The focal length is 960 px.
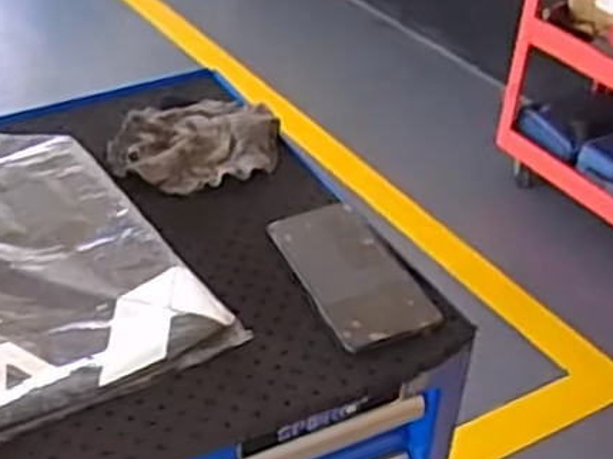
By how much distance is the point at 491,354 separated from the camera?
2.277 meters

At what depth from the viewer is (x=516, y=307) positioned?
2.208 meters

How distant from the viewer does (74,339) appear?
674 mm

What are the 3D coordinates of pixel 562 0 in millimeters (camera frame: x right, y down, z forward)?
(602, -540, 2416)

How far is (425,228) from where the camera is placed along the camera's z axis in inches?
92.09

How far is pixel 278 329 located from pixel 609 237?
6.162 ft

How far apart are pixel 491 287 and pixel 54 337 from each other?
1672 millimetres

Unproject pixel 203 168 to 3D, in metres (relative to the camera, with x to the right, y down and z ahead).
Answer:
(-0.093, -0.054, 0.861)

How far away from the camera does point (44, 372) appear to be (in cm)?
64.5

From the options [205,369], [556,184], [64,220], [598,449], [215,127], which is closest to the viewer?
[205,369]

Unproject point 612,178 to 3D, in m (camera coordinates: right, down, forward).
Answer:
(0.702, -0.113, 2.330)

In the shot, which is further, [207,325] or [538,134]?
[538,134]

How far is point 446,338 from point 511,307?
1.556 metres

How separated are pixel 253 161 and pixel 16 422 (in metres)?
0.349

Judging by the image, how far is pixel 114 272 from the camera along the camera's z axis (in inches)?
28.65

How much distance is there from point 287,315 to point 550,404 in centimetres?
139.6

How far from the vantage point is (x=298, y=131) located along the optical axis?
8.884ft

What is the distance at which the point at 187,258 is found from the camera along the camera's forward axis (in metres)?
0.765

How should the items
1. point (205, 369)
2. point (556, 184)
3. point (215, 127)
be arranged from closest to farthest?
point (205, 369), point (215, 127), point (556, 184)

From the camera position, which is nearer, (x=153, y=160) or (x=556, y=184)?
(x=153, y=160)

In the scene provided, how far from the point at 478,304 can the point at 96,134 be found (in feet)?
4.993

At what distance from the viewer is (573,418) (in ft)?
6.436

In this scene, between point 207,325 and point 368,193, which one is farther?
point 368,193
